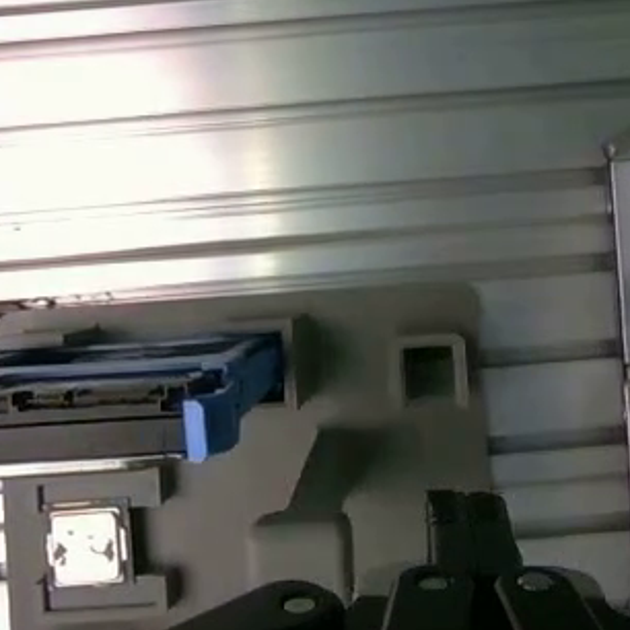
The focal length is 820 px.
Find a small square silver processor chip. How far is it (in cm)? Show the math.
Position in the image: (85, 538)
Opposite edges: (48, 549), (126, 544)
Size in the image = √((126 − 48)² + (549 − 544)²) = 78 px
Actual size ≈ 3.4 cm
Distance from the camera = focal length × actual size / size in the image = 820 × 3.4 / 78 = 35.7 cm
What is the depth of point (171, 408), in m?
0.216
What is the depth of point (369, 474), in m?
0.364
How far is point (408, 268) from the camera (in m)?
0.374
